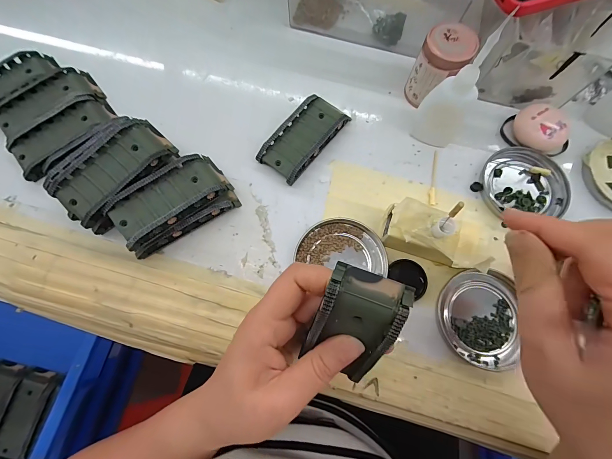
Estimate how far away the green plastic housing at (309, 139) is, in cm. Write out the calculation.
Endpoints: (331, 104), (273, 169)
Real size: about 8.5 cm
Size in the image = sqrt((331 - 273)^2 + (169 - 104)^2) = 87 px
Focal length: about 310 px
Depth = focal length * real size / size in the image = 310 * 8.5 / 87 = 30.3 cm
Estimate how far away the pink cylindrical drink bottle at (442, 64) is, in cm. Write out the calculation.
Endpoints: (404, 95), (475, 32)
Real size: about 9.1 cm
Size in the image = sqrt((475 - 404)^2 + (95 - 32)^2) = 95 px
Depth = focal length * real size / size in the image = 310 * 9.1 / 95 = 29.7 cm
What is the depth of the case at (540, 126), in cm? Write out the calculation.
Endpoints: (512, 128), (569, 128)
Real size: about 5.5 cm
Size in the image = 569 - 512 = 57 px
Depth = focal length * real size / size in the image = 310 * 5.5 / 57 = 29.9 cm
